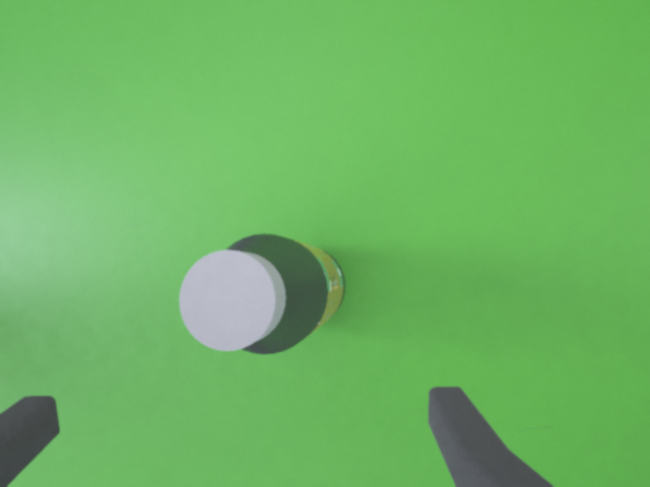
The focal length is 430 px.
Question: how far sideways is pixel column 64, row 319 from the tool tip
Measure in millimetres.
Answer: 143 mm left

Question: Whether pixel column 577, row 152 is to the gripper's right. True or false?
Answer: true

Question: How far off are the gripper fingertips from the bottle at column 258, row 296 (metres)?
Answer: ~0.032 m

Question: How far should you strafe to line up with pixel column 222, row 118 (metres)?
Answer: 0.039 m left

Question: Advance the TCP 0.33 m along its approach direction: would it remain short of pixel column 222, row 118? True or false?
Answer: false

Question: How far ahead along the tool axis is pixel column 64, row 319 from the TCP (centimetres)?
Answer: ~15.5 cm

